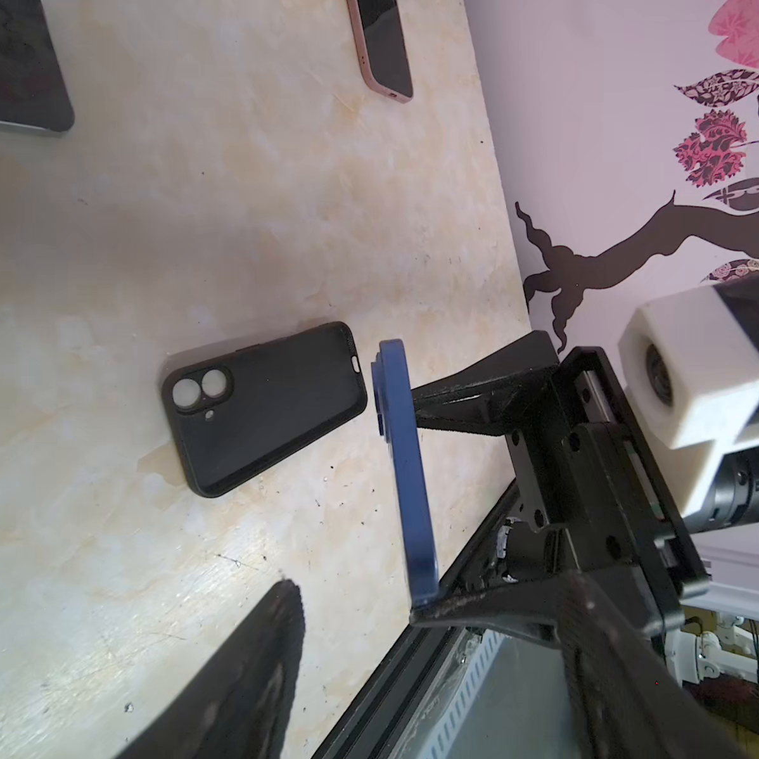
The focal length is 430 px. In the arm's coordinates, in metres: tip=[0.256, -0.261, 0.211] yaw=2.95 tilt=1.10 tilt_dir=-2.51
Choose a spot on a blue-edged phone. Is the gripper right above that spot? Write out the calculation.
Blue-edged phone: pixel (405, 475)
Where the gripper would land: (100, 539)
Error right in the picture ≈ 0.017 m
Error up in the picture ≈ 0.027 m
Picture right, in the arm's axes = (cos(yaw), sin(yaw)) = (cos(2.95), sin(2.95)) = (-0.982, 0.190)
Picture up, in the arm's axes = (-sin(yaw), cos(yaw)) = (-0.190, -0.982)
Move = error right * picture right + error up * picture up = 0.017 * (-0.982, 0.190) + 0.027 * (-0.190, -0.982) = (-0.022, -0.023) m
Goal = tip + move = (0.256, -0.261) + (-0.022, -0.023) = (0.234, -0.284) m
Length of the move = sqrt((-0.022)^2 + (-0.023)^2) = 0.032 m
Lined up (within 0.02 m)? 0.032 >= 0.02, so no
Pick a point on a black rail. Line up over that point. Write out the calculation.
Black rail: pixel (405, 678)
Where the gripper would land: (100, 539)
Error right in the picture ≈ 0.242 m
Error up in the picture ≈ -0.131 m
Picture right, in the arm's axes = (cos(yaw), sin(yaw)) = (cos(2.95), sin(2.95)) = (-0.982, 0.190)
Picture up, in the arm's axes = (-sin(yaw), cos(yaw)) = (-0.190, -0.982)
Move = error right * picture right + error up * picture up = 0.242 * (-0.982, 0.190) + (-0.131) * (-0.190, -0.982) = (-0.213, 0.175) m
Goal = tip + move = (0.256, -0.261) + (-0.213, 0.175) = (0.043, -0.086) m
Length of the move = sqrt((-0.213)^2 + 0.175^2) = 0.276 m
Lined up before the move (within 0.02 m)? 0.276 >= 0.02, so no
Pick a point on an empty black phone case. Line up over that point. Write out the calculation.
Empty black phone case: pixel (267, 407)
Where the gripper would land: (100, 539)
Error right in the picture ≈ 0.081 m
Error up in the picture ≈ 0.070 m
Picture right, in the arm's axes = (cos(yaw), sin(yaw)) = (cos(2.95), sin(2.95)) = (-0.982, 0.190)
Picture up, in the arm's axes = (-sin(yaw), cos(yaw)) = (-0.190, -0.982)
Move = error right * picture right + error up * picture up = 0.081 * (-0.982, 0.190) + 0.070 * (-0.190, -0.982) = (-0.093, -0.053) m
Goal = tip + move = (0.256, -0.261) + (-0.093, -0.053) = (0.163, -0.314) m
Length of the move = sqrt((-0.093)^2 + (-0.053)^2) = 0.107 m
Lined up before the move (within 0.02 m)? 0.107 >= 0.02, so no
